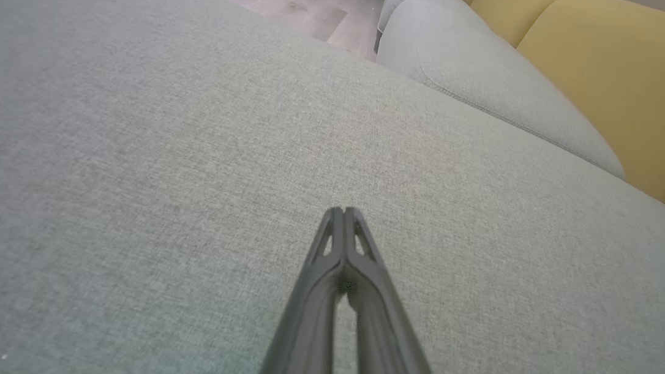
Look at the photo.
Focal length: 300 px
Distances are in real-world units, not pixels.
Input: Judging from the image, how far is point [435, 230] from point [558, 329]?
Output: 0.089m.
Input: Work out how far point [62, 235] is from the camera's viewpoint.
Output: 0.119m.
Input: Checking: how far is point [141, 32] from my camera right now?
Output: 0.237m.
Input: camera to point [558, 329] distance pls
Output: 0.162m.
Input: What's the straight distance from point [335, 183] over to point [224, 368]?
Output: 0.109m.
